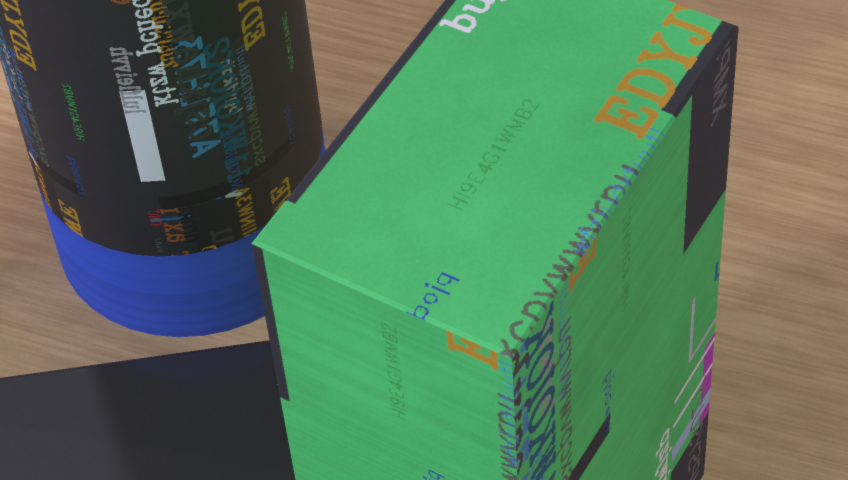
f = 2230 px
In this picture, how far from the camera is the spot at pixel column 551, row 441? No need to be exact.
About 49 centimetres

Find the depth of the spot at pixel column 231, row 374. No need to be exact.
About 66 centimetres

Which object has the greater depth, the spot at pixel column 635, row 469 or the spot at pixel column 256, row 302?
The spot at pixel column 256, row 302

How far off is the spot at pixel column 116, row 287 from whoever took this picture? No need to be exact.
About 67 centimetres

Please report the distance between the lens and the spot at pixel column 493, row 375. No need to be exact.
About 45 centimetres

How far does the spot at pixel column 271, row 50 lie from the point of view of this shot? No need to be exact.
About 61 centimetres

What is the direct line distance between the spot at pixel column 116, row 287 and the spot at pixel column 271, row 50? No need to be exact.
About 10 centimetres

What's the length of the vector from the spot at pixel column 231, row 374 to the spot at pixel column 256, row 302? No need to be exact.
About 3 centimetres

